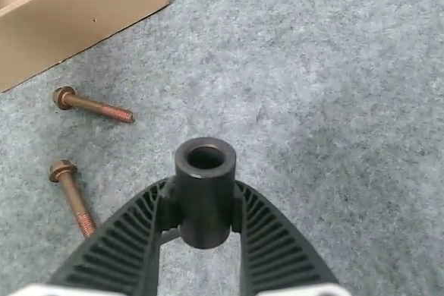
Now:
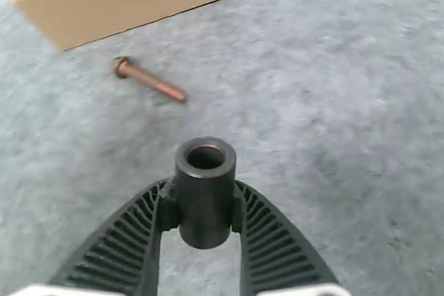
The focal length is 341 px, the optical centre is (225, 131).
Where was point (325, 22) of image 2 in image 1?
[256, 19]
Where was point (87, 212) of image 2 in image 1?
[51, 250]
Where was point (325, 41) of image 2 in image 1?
[258, 37]
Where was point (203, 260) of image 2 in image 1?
[174, 274]
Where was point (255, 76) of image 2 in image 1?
[197, 83]
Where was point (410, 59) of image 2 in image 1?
[338, 41]
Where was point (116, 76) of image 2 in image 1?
[60, 108]
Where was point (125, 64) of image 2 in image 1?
[67, 94]
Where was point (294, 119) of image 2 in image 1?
[240, 118]
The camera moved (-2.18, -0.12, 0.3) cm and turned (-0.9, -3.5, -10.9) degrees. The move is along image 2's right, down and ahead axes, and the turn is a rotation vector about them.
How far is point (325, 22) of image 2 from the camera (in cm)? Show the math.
Same point in image 1: (256, 19)
Lens distortion: small
Corrected for the turn = (256, 19) rotated by (0.9, 3.5, 10.9) degrees = (299, 22)
Shift in x = 299 - 325 = -26 px
Pixels from centre = 299 - 225 = 74 px
Depth = (focal length * move right - pixels from centre * move ahead) / shift = (341 * (-2.18) - 74 * 0.3) / (-26) = (-743.38 - 22.2) / (-26) = -765.58 / (-26) = 29.4 cm
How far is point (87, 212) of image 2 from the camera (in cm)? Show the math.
Same point in image 1: (51, 250)
Lens distortion: small
Corrected for the turn = (51, 250) rotated by (0.9, 3.5, 10.9) degrees = (59, 209)
Shift in x = 59 - 87 = -28 px
Pixels from centre = 59 - 225 = -166 px
Depth = (focal length * move right - pixels from centre * move ahead) / shift = (341 * (-2.18) - (-166) * 0.3) / (-28) = (-743.38 - (-49.8)) / (-28) = -693.58 / (-28) = 24.8 cm
